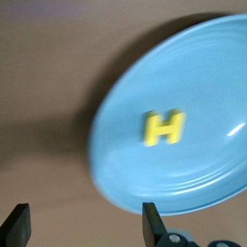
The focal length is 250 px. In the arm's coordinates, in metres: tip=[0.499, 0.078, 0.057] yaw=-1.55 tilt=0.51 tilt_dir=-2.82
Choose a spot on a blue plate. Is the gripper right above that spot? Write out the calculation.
Blue plate: pixel (228, 75)
Where the gripper would land: (78, 151)
Gap right in the image ≈ 0.122 m
Gap up in the image ≈ 0.062 m
Image right, in the arm's axes = (cos(yaw), sin(yaw)) = (cos(-1.55), sin(-1.55)) = (0.021, -1.000)
Image up, in the arm's axes = (-sin(yaw), cos(yaw)) = (1.000, 0.021)
Move = gap right × image right + gap up × image up = 0.122 × (0.021, -1.000) + 0.062 × (1.000, 0.021) = (0.065, -0.121) m
Target = tip + move = (0.499, 0.078) + (0.065, -0.121) = (0.564, -0.043) m
Length of the move = √(0.065² + (-0.121)²) = 0.137 m
Lined up (within 0.02 m)? 0.137 ≥ 0.02, so no
